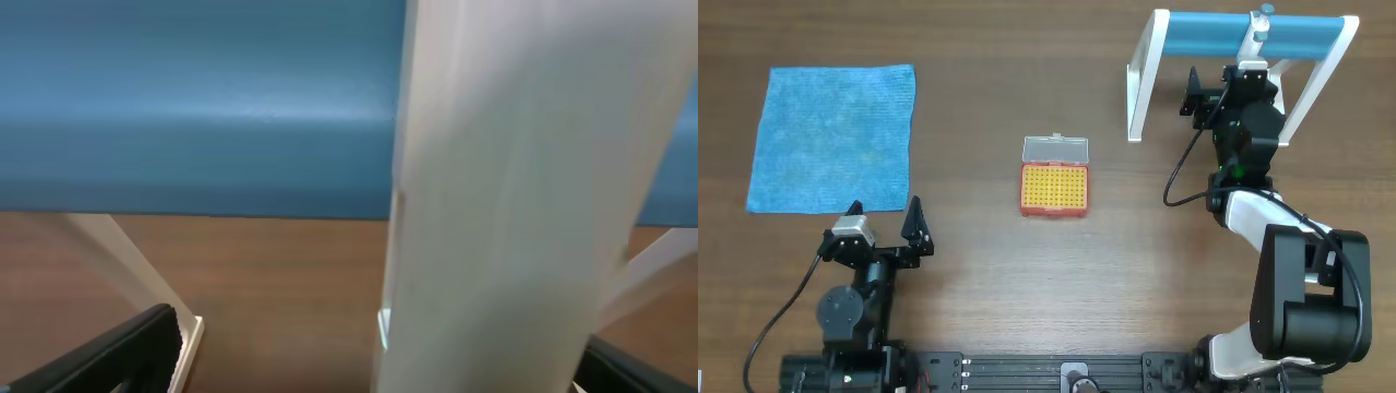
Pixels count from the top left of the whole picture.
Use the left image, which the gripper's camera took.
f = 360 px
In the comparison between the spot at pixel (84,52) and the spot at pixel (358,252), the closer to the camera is the spot at pixel (84,52).
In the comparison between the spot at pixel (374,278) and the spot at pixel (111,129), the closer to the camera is the spot at pixel (111,129).
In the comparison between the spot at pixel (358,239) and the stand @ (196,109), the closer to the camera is the stand @ (196,109).
